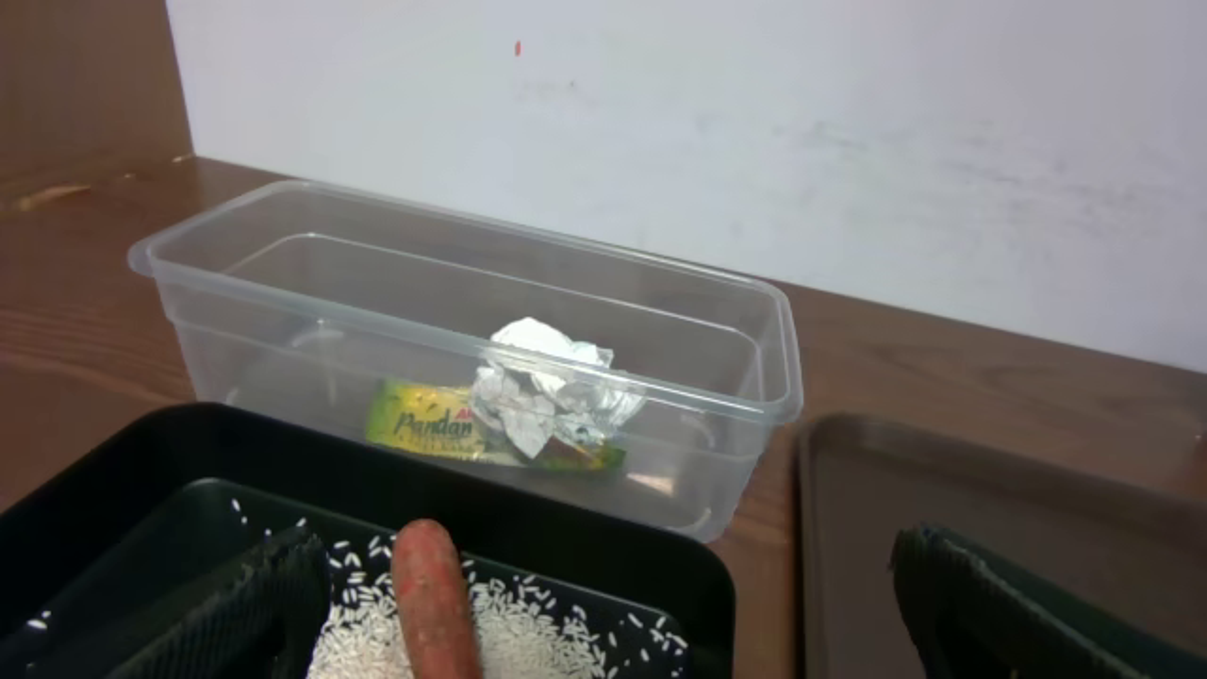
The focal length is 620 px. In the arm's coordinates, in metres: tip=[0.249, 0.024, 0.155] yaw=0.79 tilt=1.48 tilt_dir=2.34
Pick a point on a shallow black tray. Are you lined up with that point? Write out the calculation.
Shallow black tray: pixel (132, 525)
Where the gripper would land if lowered straight down: below the image
Gap right in the image ≈ -0.185 m
Gap up in the image ≈ 0.125 m
Image right, in the arm's axes = (cos(yaw), sin(yaw)) = (cos(0.79), sin(0.79)) = (0.704, 0.710)
Image up, in the arm's axes = (-sin(yaw), cos(yaw)) = (-0.710, 0.704)
Move = gap right * image right + gap up * image up = -0.185 * (0.704, 0.710) + 0.125 * (-0.710, 0.704) = (-0.219, -0.043) m
Target = tip + move = (0.249, 0.024) + (-0.219, -0.043) = (0.030, -0.019) m
Length of the move = sqrt((-0.219)^2 + (-0.043)^2) = 0.223 m
Lined up (within 0.02 m)? 0.223 >= 0.02, so no
